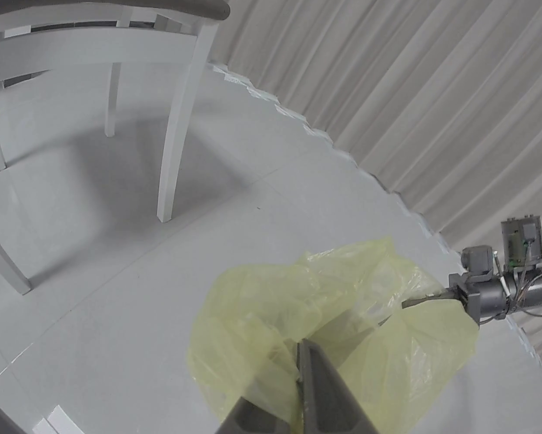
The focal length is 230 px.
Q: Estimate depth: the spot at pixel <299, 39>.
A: roughly 109.2 centimeters
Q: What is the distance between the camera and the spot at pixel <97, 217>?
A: roughly 43.3 centimeters
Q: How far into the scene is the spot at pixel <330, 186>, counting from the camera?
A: roughly 94.9 centimeters
